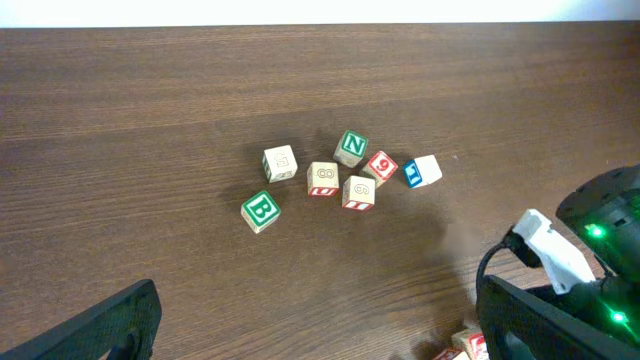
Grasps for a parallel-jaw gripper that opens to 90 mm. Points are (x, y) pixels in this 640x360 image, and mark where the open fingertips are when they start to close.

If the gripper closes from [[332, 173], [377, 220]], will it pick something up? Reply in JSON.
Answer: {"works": false, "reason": "blocked"}

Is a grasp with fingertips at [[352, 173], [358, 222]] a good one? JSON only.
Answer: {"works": true}

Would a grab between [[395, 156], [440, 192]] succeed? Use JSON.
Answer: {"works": true}

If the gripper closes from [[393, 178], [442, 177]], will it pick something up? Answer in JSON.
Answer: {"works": true}

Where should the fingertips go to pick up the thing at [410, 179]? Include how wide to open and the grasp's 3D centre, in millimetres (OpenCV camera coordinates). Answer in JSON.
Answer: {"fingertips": [[407, 156], [429, 193]], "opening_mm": 56, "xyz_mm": [129, -9, 430]}

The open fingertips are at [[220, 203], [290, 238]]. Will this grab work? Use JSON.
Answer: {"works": true}

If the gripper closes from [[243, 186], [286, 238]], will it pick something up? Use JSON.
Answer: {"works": true}

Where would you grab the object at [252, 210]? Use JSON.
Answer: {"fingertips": [[239, 230], [278, 202]]}

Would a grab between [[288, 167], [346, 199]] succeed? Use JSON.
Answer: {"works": false, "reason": "blocked"}

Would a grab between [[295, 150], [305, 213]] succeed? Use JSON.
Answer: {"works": false, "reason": "blocked"}

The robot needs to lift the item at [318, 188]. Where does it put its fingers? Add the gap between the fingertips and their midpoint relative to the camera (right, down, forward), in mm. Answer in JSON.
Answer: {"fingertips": [[312, 153], [326, 215]], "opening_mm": 79, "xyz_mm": [-1, 3, 387]}

